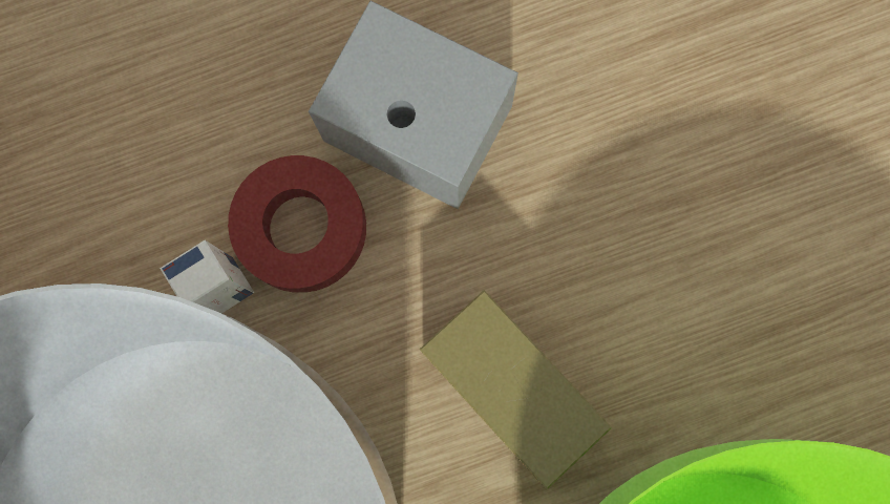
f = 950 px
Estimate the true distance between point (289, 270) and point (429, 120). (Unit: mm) 100 mm.
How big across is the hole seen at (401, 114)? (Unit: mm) 13 mm.
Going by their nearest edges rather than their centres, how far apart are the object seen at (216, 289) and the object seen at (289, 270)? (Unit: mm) 4 mm.
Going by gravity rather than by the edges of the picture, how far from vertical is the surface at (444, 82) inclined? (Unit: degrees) 90°.
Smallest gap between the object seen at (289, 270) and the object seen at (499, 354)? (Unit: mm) 56 mm.
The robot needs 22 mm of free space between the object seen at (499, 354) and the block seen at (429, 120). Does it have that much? Yes.
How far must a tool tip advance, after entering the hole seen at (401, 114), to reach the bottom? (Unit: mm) 25 mm.
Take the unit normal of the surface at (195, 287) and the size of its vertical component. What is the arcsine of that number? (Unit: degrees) 90°.
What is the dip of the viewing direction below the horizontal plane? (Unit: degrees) 81°.
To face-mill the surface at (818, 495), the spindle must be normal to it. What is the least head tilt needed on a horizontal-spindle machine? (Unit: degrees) 20°.
